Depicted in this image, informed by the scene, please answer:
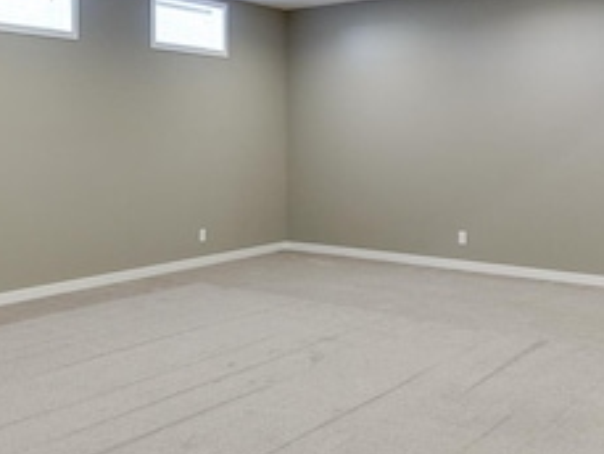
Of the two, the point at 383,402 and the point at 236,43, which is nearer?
the point at 383,402

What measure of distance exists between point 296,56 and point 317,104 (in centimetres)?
59

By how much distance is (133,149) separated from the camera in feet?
21.2

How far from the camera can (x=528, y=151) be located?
6.41 meters

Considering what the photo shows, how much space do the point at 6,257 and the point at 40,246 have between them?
29cm

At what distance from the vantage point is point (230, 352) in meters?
4.32

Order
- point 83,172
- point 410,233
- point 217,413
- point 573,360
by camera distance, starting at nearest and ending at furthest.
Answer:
point 217,413
point 573,360
point 83,172
point 410,233

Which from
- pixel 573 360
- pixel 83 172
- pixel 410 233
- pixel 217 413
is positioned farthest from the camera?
pixel 410 233

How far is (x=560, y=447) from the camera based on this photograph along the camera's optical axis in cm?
302

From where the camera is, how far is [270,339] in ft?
15.0

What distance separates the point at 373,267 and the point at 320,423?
12.6 feet

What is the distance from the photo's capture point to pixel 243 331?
4.78 metres

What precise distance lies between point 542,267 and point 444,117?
1628 mm

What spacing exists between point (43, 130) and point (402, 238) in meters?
3.48

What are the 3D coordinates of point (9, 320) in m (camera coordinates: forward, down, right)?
(5.10, 0.60, -1.94)

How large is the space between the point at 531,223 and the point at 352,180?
75.6 inches

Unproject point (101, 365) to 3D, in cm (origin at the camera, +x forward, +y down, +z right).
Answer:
(411, 72, -107)

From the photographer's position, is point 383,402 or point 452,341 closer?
point 383,402

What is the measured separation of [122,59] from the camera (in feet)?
20.6

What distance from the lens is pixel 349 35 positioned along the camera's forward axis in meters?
7.41

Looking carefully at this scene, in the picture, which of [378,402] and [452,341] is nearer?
[378,402]

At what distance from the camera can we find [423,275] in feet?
21.8

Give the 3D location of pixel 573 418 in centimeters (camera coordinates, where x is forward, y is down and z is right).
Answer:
(331, 82, 119)
